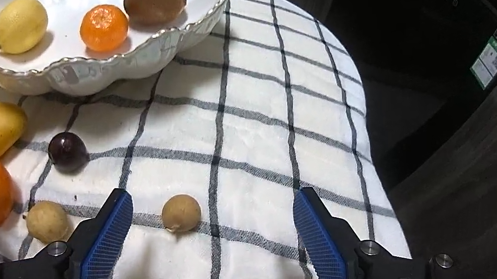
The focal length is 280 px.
Which would take more copies to span the length of a table: the lemon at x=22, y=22 or the small tan round fruit at x=181, y=211?
a. the small tan round fruit
b. the lemon
=> a
If the photo is rotated 180 degrees, on which side of the small tan round fruit at x=181, y=211 does the lemon appear, left or right?
a. right
b. left
=> a
Which image direction, right or left, takes a centred tool toward the lemon?
a. right
b. left
=> b
If the image is revealed gradually from the bottom up, which of the small tan round fruit at x=181, y=211 or the lemon appears last?
a. the small tan round fruit
b. the lemon
=> b
Cutting away the image from the top down, is the small tan round fruit at x=181, y=211 gone before the lemon?
a. no
b. yes
=> a
When packing a bag, which of the small tan round fruit at x=181, y=211 or the lemon is the less bulky item to fit in?
a. the lemon
b. the small tan round fruit
=> b
